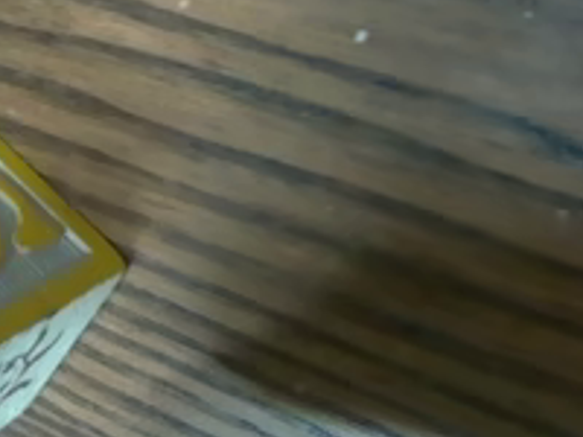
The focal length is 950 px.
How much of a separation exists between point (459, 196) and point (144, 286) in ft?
0.13

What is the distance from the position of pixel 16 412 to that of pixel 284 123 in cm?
5.3

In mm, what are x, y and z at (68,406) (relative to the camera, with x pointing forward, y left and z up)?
(124, 30, -25)

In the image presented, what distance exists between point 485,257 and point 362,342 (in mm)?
16

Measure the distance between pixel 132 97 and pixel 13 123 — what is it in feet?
0.06

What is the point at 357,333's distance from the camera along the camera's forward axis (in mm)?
103

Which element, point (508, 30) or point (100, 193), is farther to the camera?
point (100, 193)

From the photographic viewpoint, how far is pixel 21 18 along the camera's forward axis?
0.11 meters

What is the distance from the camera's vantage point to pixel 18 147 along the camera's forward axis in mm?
114

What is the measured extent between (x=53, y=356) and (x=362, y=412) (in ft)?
0.12

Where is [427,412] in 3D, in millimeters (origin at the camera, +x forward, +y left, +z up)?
(103, -13, -20)

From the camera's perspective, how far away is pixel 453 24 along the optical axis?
0.09m

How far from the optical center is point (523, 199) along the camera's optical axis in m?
0.09

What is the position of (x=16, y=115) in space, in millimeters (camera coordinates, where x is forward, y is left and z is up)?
(113, 33, 13)

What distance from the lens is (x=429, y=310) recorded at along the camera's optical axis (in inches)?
3.91

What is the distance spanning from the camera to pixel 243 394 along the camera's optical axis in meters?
0.11

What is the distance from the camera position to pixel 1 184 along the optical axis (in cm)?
10.7

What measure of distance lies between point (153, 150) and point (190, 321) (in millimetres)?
21

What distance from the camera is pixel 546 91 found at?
0.09 metres
